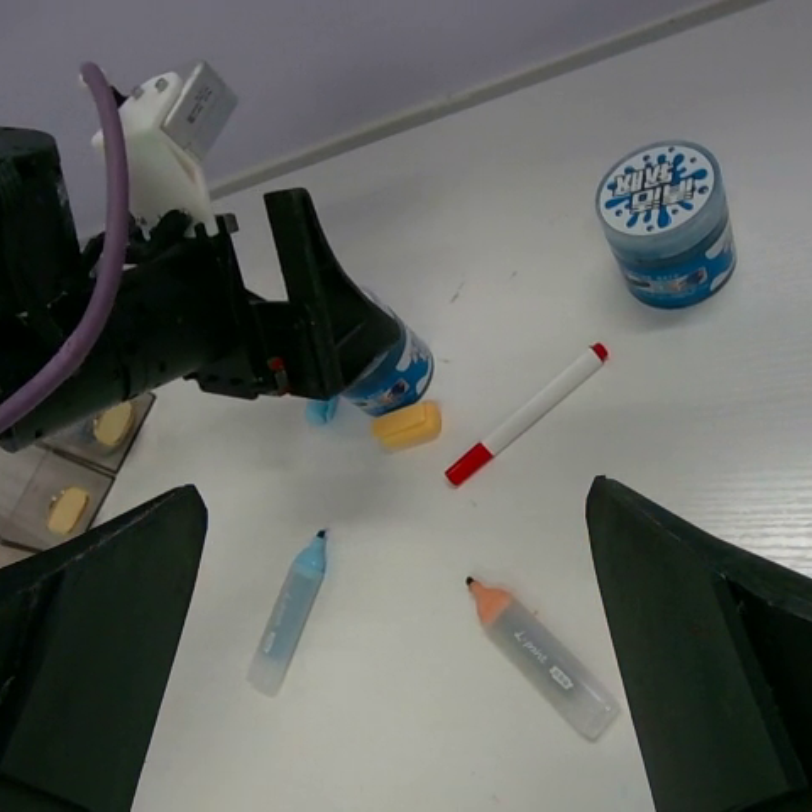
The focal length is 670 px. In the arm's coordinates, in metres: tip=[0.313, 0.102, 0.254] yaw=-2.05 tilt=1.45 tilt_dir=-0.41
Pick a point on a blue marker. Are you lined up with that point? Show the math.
Blue marker: at (291, 614)
Where the gripper would land if lowered vertically: (641, 670)
Gap right in the picture: about -0.205 m
Gap up in the picture: about 0.050 m
Picture right, in the arm's axes = (cos(yaw), sin(yaw)) = (cos(-2.05), sin(-2.05)) = (-0.461, -0.887)
Picture up, in the arm's axes = (-sin(yaw), cos(yaw)) = (0.887, -0.461)
Move = gap right * picture right + gap up * picture up = -0.205 * (-0.461, -0.887) + 0.050 * (0.887, -0.461) = (0.139, 0.159) m
Goal = tip + move = (0.313, 0.102) + (0.139, 0.159) = (0.452, 0.261) m
Distance to move = sqrt(0.139^2 + 0.159^2) = 0.211 m
Lined up (within 0.02 m)? 0.211 >= 0.02, so no
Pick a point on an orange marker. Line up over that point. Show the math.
Orange marker: at (542, 657)
Where the gripper would land if lowered vertically: (641, 670)
Gap right in the picture: about -0.047 m
Gap up in the picture: about 0.010 m
Picture right, in the arm's axes = (cos(yaw), sin(yaw)) = (cos(-2.05), sin(-2.05)) = (-0.461, -0.887)
Picture up, in the arm's axes = (-sin(yaw), cos(yaw)) = (0.887, -0.461)
Move = gap right * picture right + gap up * picture up = -0.047 * (-0.461, -0.887) + 0.010 * (0.887, -0.461) = (0.031, 0.037) m
Goal = tip + move = (0.313, 0.102) + (0.031, 0.037) = (0.344, 0.139) m
Distance to move = sqrt(0.031^2 + 0.037^2) = 0.048 m
Already lined up (within 0.02 m)? 0.048 >= 0.02, so no
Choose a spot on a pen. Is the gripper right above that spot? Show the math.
Pen: at (532, 415)
Where the gripper would land if lowered vertically: (641, 670)
Gap right in the picture: about -0.036 m
Gap up in the picture: about 0.147 m
Picture right, in the arm's axes = (cos(yaw), sin(yaw)) = (cos(-2.05), sin(-2.05)) = (-0.461, -0.887)
Picture up, in the arm's axes = (-sin(yaw), cos(yaw)) = (0.887, -0.461)
Move = gap right * picture right + gap up * picture up = -0.036 * (-0.461, -0.887) + 0.147 * (0.887, -0.461) = (0.147, -0.036) m
Goal = tip + move = (0.313, 0.102) + (0.147, -0.036) = (0.460, 0.066) m
Distance to move = sqrt(0.147^2 + (-0.036)^2) = 0.151 m
Lined up (within 0.02 m)? 0.151 >= 0.02, so no
